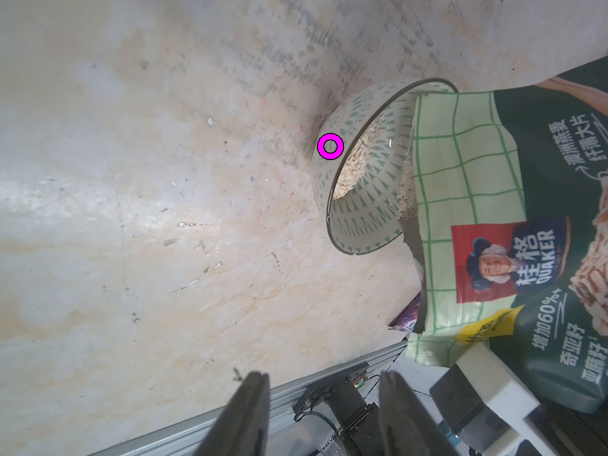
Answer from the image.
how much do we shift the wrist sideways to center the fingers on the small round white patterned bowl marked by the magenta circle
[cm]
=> Right 0.9 centimeters
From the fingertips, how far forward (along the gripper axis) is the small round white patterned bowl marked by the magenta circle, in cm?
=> Approx. 9.2 centimeters
